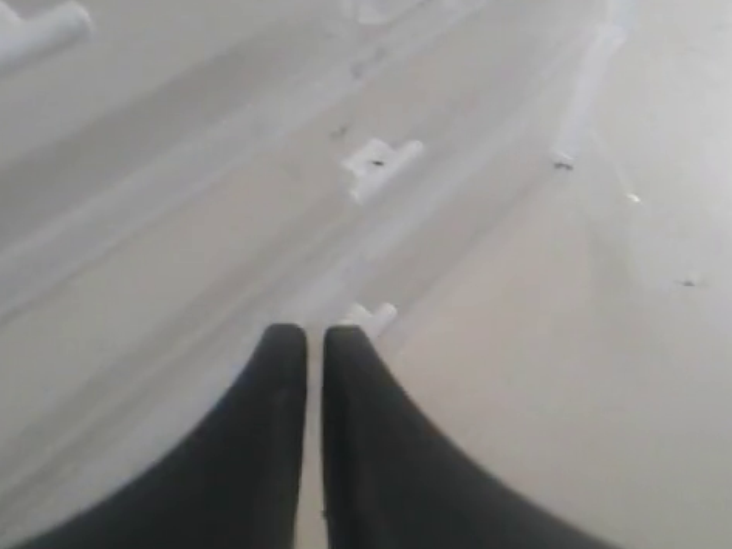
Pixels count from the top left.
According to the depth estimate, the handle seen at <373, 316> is two hundred eighty-eight millimetres from the camera.
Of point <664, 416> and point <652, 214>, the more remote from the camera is point <652, 214>.
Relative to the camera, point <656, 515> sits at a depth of two hundred forty-eight millimetres.
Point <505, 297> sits three hundred three millimetres from the camera.
